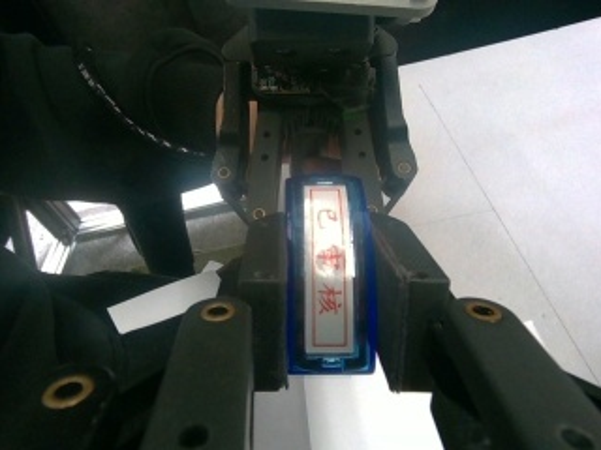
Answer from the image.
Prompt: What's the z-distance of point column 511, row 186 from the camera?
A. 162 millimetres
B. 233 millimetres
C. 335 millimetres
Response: C

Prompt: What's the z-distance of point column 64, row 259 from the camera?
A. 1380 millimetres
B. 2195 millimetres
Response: A

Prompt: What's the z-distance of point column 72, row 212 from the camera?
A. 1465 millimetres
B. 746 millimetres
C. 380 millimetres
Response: A

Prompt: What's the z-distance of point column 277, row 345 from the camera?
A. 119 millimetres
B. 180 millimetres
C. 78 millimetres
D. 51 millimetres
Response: C

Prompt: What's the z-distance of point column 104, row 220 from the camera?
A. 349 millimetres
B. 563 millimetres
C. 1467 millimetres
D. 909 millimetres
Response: C

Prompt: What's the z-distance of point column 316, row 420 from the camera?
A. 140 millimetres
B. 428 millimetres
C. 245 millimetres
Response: C

